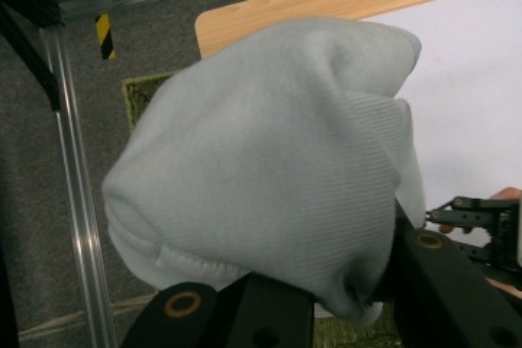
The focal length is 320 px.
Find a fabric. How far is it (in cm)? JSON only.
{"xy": [261, 173], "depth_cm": 7.2}
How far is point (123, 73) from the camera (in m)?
1.215
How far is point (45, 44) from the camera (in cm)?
123.2
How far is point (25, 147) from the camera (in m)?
1.196
